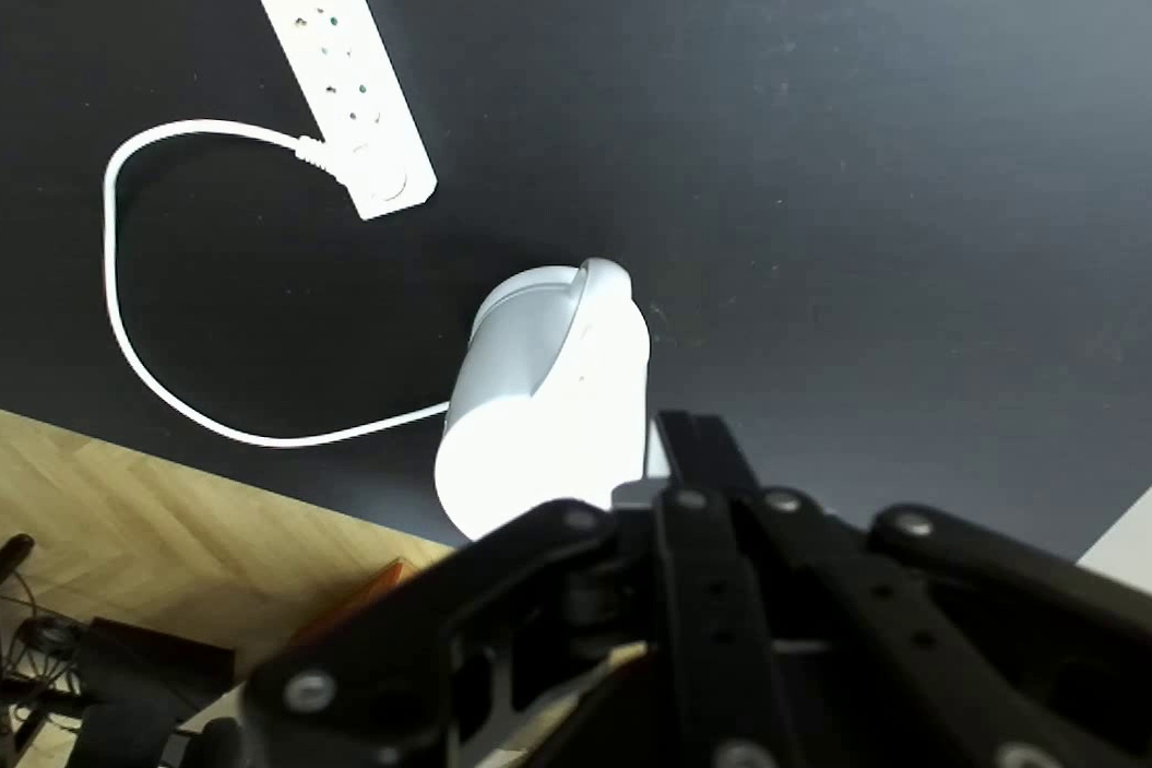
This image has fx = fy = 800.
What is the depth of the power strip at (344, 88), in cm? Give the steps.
Real size ~ 6.0 cm
Opposite edges: (308, 105), (391, 67)
Apparent size = sqrt((391 - 308)**2 + (105 - 67)**2) = 91 px
Depth = focal length * real size / apparent size = 800 * 6.0 / 91 = 52.7 cm
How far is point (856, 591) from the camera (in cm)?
9.7
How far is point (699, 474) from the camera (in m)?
0.14
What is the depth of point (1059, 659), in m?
0.10
